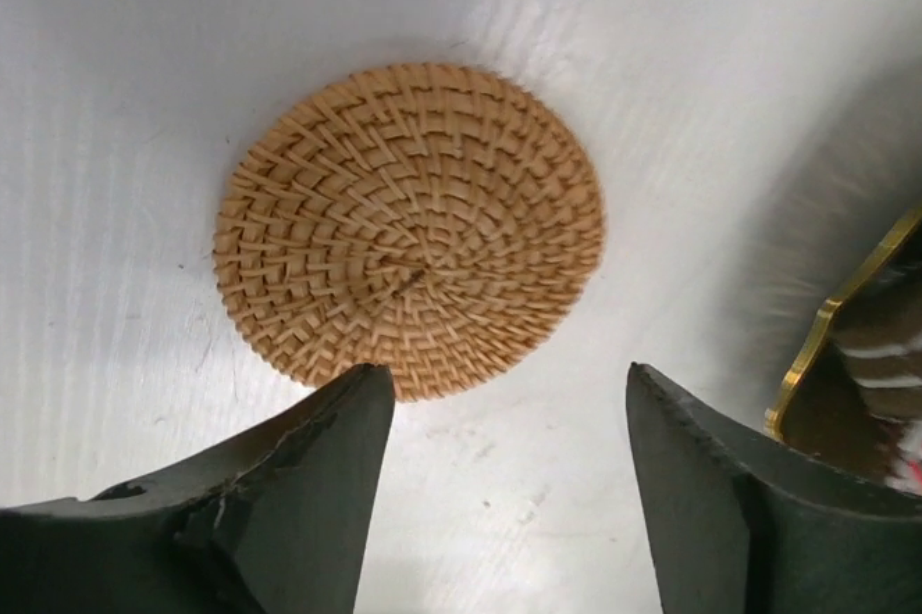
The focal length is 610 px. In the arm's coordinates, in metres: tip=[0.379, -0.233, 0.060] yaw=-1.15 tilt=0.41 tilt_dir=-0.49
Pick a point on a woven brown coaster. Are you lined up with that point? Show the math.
Woven brown coaster: pixel (410, 220)
Going straight down, the gripper lands at: (473, 310)
Offset right in the picture ≈ -0.016 m
Offset up in the picture ≈ 0.031 m
Picture right, in the arm's axes = (cos(yaw), sin(yaw)) = (cos(-1.15), sin(-1.15)) = (0.408, -0.913)
Picture up, in the arm's axes = (-sin(yaw), cos(yaw)) = (0.913, 0.408)
Move = offset right × picture right + offset up × picture up = -0.016 × (0.408, -0.913) + 0.031 × (0.913, 0.408) = (0.022, 0.027) m
New position = tip + move = (0.379, -0.233) + (0.022, 0.027) = (0.401, -0.206) m
Length of the move = √(0.022² + 0.027²) = 0.035 m
Lined up (within 0.02 m)? 0.035 ≥ 0.02, so no
